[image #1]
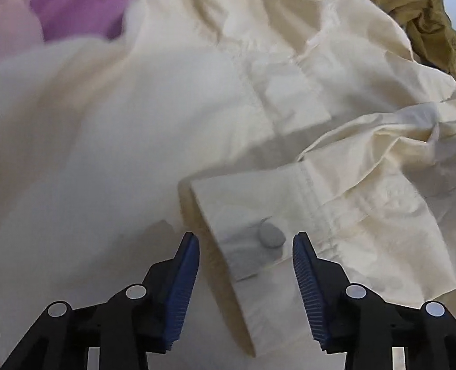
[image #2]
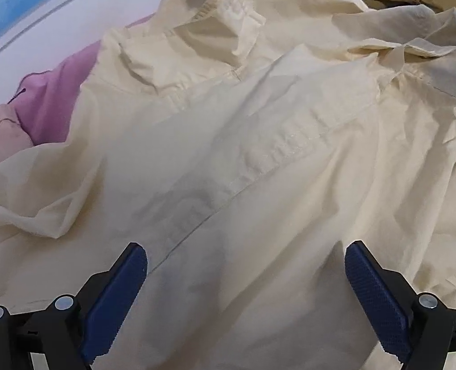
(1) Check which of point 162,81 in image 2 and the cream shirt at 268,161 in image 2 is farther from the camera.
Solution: point 162,81 in image 2
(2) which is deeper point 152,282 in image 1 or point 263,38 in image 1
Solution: point 263,38 in image 1
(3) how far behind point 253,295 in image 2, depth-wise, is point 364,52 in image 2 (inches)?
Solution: around 2.6 inches
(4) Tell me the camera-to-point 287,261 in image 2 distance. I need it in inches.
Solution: around 4.3 inches
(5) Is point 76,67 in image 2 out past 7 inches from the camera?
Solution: yes
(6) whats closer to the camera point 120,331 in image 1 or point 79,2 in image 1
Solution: point 120,331 in image 1
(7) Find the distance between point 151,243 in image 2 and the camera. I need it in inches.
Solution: around 5.2 inches
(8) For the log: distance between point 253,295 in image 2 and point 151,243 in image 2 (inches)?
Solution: around 2.3 inches
